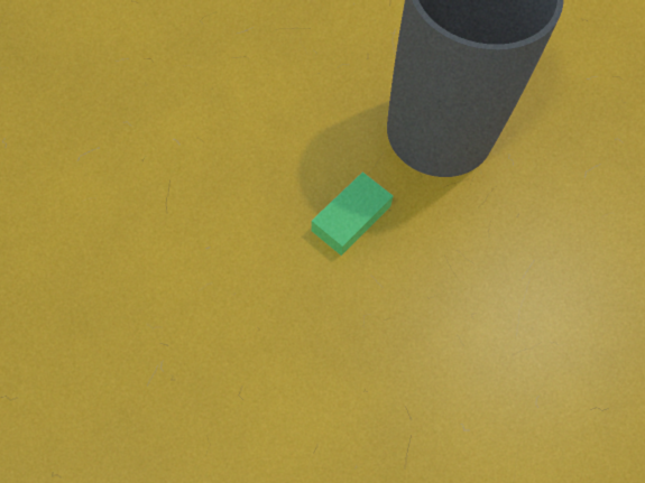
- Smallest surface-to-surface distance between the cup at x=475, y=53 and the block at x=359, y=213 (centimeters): 2.3
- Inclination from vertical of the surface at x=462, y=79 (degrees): 1
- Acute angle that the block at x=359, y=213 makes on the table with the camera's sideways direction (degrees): 48
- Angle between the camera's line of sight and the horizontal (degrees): 64
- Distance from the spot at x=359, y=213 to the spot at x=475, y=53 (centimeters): 9.0
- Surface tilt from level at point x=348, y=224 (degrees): 0
